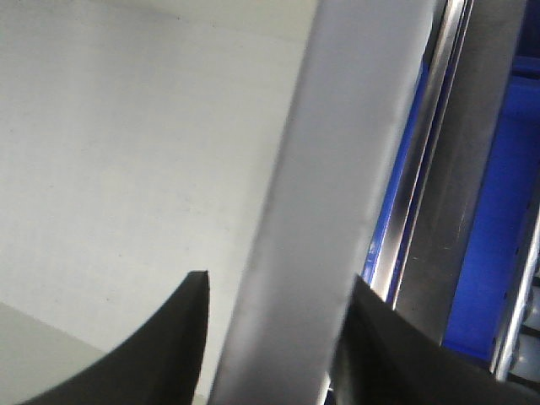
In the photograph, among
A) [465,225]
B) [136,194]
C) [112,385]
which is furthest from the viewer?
[136,194]

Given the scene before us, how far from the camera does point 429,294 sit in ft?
0.93

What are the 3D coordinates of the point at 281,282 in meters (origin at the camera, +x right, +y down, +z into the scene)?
(0.002, 0.016, 0.072)

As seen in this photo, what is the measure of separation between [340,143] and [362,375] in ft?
0.18

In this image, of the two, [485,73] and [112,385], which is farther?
[485,73]

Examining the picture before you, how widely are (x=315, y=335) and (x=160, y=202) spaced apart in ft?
0.83

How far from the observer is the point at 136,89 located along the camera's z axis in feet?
1.05

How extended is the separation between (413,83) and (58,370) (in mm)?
306

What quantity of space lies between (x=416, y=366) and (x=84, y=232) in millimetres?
308

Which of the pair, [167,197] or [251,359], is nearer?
[251,359]

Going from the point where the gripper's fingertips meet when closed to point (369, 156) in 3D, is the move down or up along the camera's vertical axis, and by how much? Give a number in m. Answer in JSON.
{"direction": "up", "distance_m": 0.036}

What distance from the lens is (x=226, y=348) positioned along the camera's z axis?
73 mm

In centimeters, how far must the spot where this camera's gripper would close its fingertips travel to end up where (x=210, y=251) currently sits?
18.1

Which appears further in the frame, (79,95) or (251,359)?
(79,95)

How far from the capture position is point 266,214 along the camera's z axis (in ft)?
0.24

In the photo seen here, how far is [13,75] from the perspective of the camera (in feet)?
1.15

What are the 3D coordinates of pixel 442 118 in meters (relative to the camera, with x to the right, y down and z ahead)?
(0.126, -0.052, 0.308)

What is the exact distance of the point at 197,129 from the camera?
1.001ft

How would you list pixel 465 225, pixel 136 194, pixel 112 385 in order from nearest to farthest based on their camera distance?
pixel 112 385 → pixel 465 225 → pixel 136 194

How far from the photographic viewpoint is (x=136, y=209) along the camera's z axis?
317 millimetres

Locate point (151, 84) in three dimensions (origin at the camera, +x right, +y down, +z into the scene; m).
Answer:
(-0.090, -0.079, 0.317)

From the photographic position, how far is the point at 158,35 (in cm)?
31.5

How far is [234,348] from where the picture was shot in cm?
7.2

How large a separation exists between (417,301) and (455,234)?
0.170 ft

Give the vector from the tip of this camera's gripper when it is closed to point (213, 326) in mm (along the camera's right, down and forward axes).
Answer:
(-38, 62, 159)

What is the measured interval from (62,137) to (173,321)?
0.981ft

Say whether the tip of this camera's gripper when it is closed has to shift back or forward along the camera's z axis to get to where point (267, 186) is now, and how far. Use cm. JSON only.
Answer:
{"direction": "forward", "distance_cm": 16.6}
